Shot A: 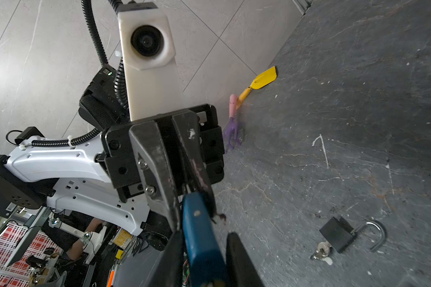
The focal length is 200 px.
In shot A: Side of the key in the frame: right.
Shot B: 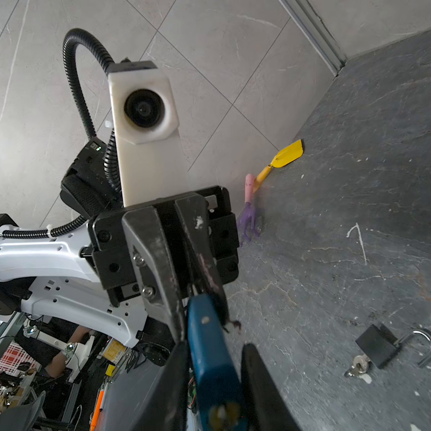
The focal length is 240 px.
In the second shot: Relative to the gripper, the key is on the right.
